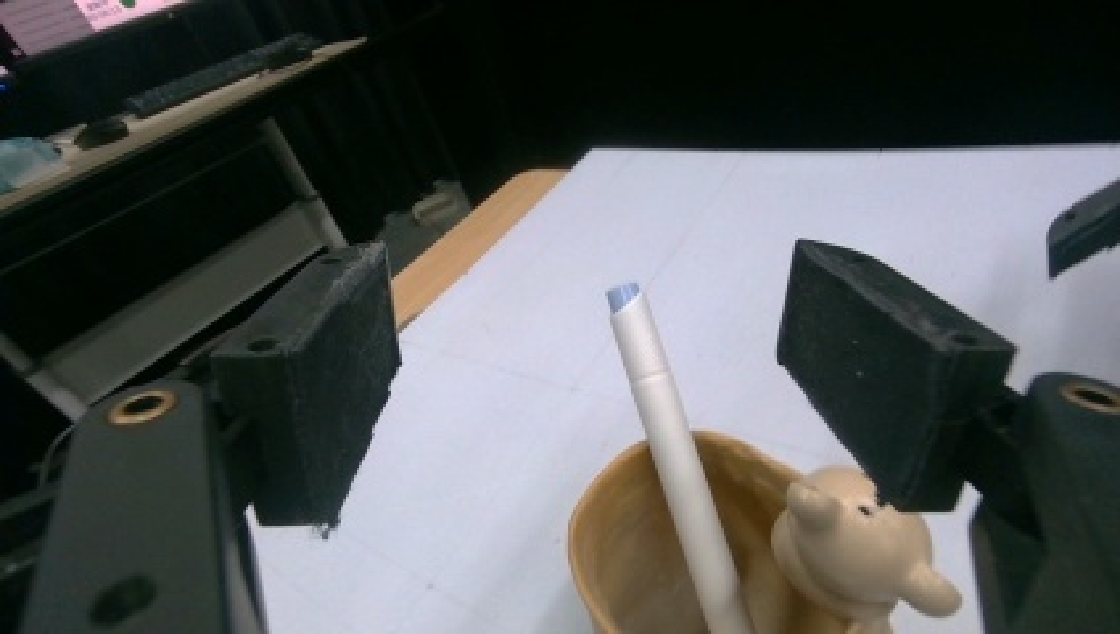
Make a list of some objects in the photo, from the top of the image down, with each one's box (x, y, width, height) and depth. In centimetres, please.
1. black keyboard: [124, 34, 198, 85]; 116.0 cm
2. black computer mouse: [264, 45, 50, 26]; 120.3 cm
3. black computer mouse: [74, 116, 55, 35]; 101.2 cm
4. clear plastic bag: [0, 137, 66, 56]; 87.5 cm
5. white marker: [608, 283, 145, 351]; 16.2 cm
6. tan cup: [568, 431, 277, 203]; 18.0 cm
7. beige animal figurine: [771, 468, 191, 166]; 11.4 cm

